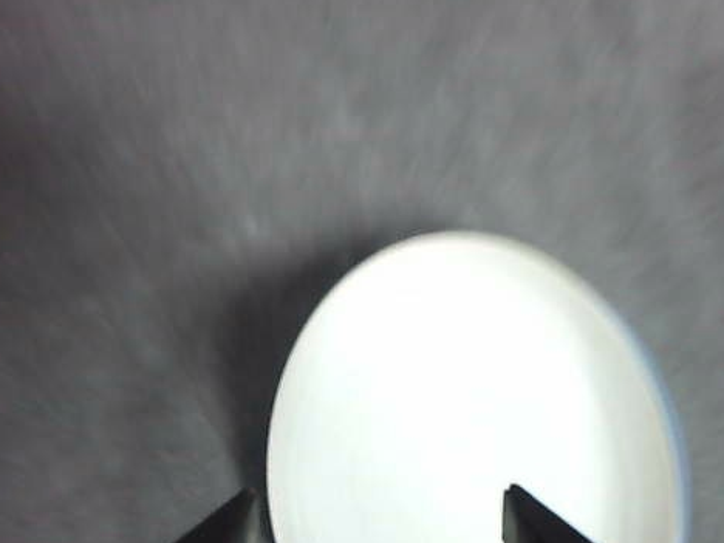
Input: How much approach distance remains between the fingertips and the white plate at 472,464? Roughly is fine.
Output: 17 cm.
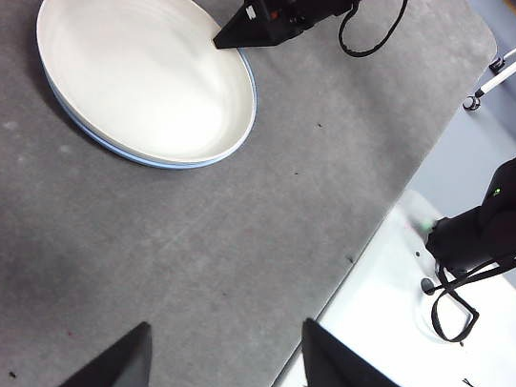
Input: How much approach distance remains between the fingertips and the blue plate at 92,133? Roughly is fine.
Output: 26 cm.
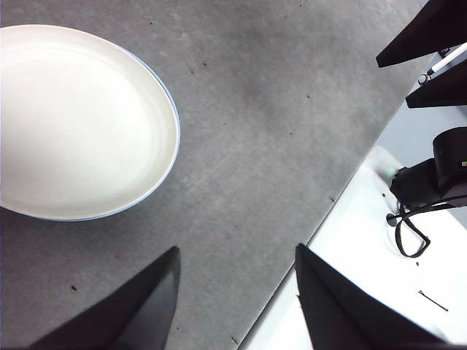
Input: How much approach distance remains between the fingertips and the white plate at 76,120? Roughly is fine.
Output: 22 cm.
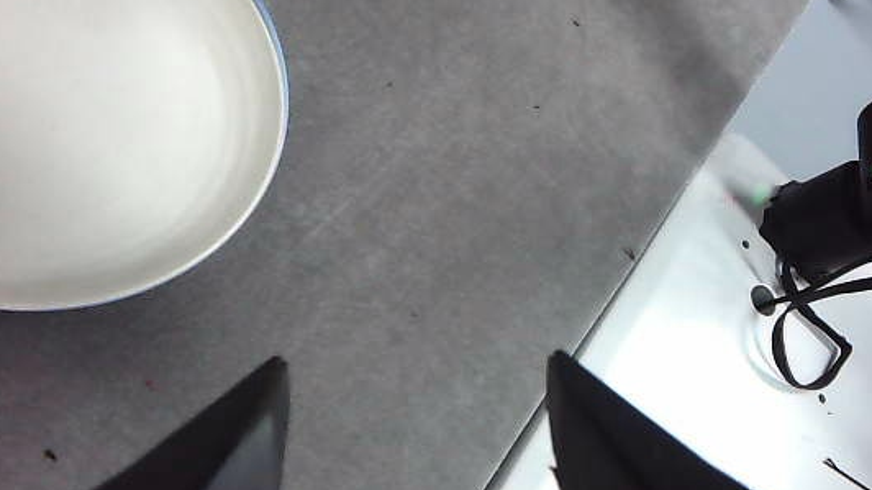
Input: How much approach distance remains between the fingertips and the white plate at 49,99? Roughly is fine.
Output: 20 cm.
